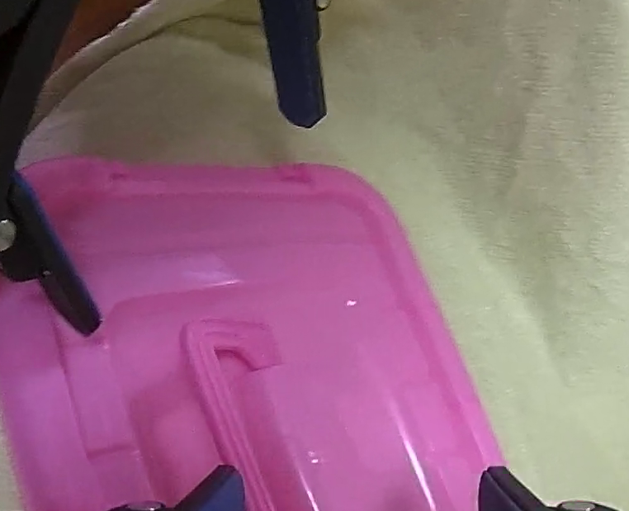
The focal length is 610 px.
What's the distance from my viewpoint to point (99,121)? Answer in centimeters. 24.2 cm
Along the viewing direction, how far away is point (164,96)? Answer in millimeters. 258 mm
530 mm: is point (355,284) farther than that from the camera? No
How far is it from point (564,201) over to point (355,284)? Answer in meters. 0.136 m
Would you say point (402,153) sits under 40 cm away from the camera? Yes
